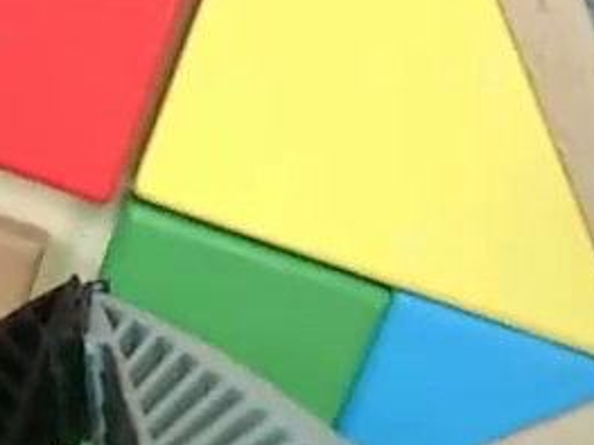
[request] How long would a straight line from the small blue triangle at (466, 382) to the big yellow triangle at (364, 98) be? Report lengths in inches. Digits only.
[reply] 1.5
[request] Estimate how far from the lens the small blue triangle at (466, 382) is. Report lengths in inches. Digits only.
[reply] 5.3
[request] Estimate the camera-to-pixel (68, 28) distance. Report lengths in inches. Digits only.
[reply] 4.6
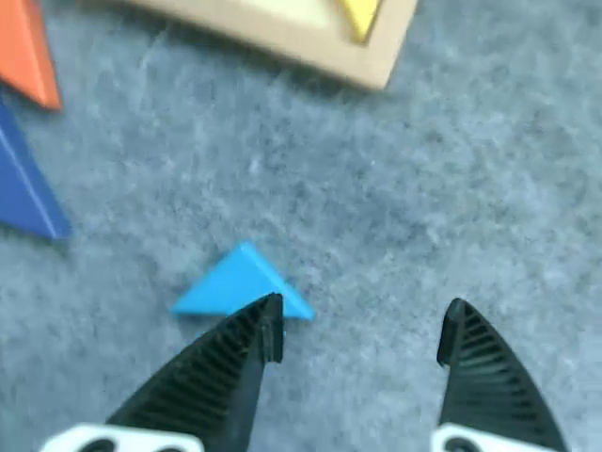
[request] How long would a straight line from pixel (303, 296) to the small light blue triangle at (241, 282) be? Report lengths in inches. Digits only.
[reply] 0.9
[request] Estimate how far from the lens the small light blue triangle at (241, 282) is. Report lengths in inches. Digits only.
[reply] 5.4
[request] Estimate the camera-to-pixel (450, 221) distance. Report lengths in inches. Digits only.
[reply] 5.5
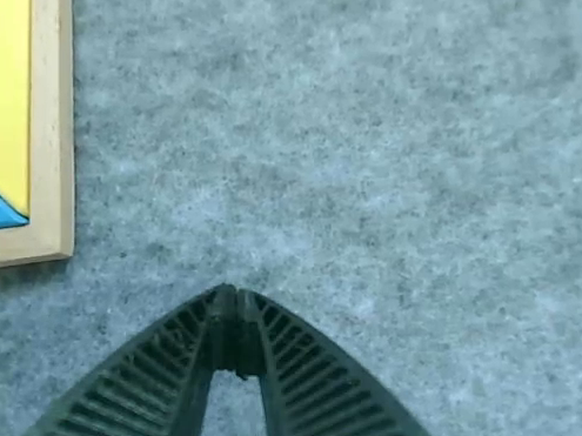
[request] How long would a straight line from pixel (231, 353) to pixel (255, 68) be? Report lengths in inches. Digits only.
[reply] 3.4
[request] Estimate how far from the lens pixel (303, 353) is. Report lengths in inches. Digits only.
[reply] 4.1
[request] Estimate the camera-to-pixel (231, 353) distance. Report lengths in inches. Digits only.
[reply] 4.6
